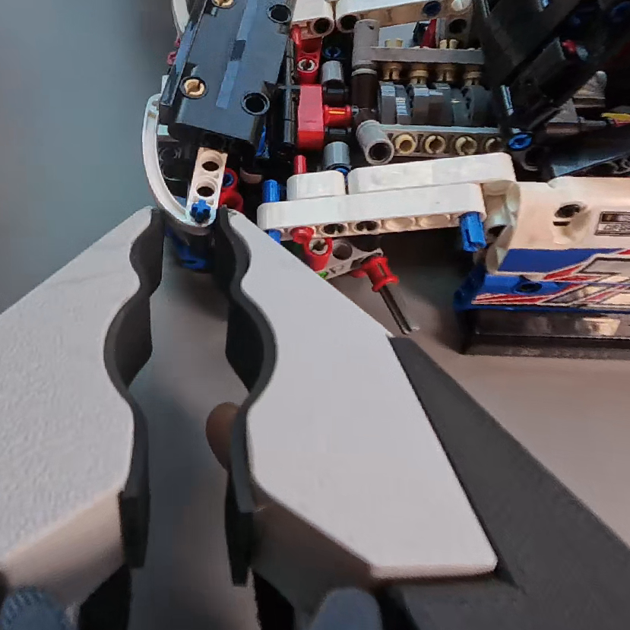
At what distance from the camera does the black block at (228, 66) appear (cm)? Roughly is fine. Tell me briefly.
It's roughly 15 centimetres from the lens.

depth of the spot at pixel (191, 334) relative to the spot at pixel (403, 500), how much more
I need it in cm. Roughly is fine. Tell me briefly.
Around 10 centimetres deeper.

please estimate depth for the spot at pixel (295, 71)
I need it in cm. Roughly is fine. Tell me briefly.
It's about 19 centimetres away.

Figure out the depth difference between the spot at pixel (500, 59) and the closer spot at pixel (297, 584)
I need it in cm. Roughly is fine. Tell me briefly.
9 centimetres, approximately.

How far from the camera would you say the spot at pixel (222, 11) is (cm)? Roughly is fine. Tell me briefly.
I'd estimate 16 centimetres.

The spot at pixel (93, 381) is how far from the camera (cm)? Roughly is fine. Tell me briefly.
Estimated at 8 centimetres.

